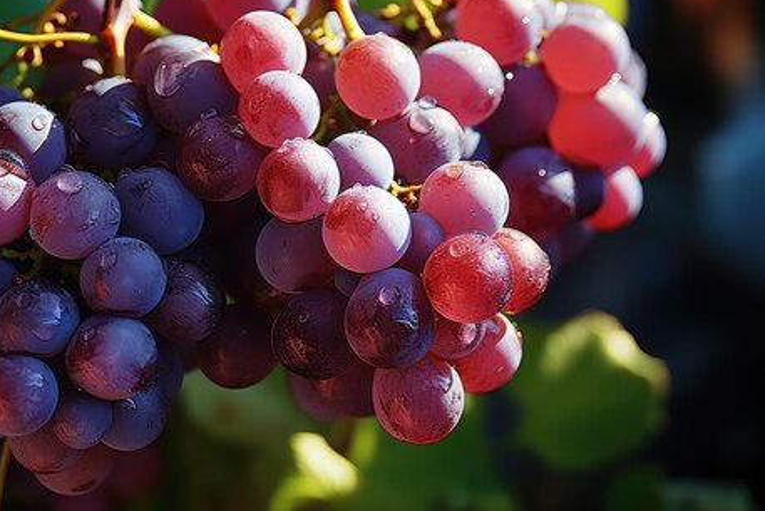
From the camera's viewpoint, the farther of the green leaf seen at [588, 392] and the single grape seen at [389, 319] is the green leaf.
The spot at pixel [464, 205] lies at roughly 38.9 centimetres from the camera.
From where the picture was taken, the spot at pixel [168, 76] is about 40.6 centimetres away.
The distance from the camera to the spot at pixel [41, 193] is 38.9 centimetres.
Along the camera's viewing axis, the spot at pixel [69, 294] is 39.6 centimetres out.
